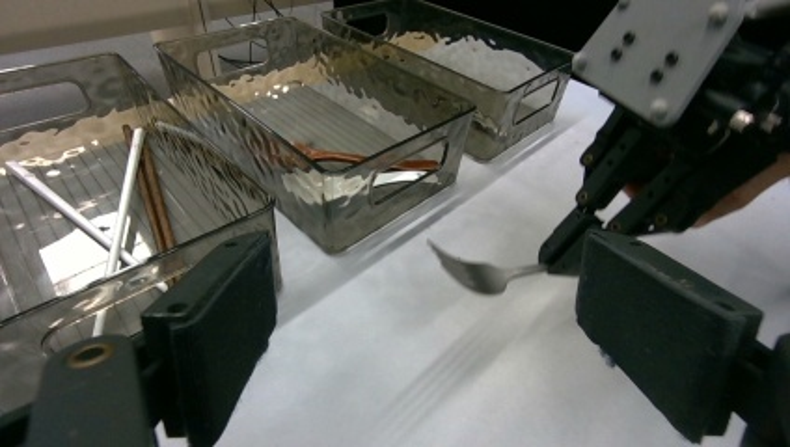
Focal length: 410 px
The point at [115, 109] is 3 cm above the table.
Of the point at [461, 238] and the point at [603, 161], the point at [461, 238] is lower.
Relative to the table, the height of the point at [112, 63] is 7 cm.
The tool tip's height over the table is 15 cm.
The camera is 23 cm above the table.
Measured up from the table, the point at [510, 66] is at 4 cm.
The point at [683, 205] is 11 cm above the table.
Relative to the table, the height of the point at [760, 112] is 16 cm.
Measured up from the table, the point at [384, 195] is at 3 cm.
